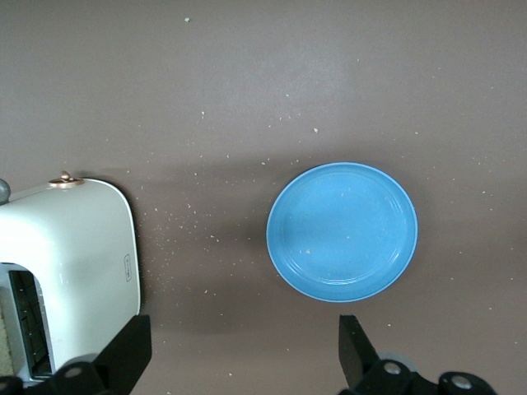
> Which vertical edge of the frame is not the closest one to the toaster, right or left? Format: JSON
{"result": "right"}
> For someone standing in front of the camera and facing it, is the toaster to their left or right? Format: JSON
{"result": "right"}
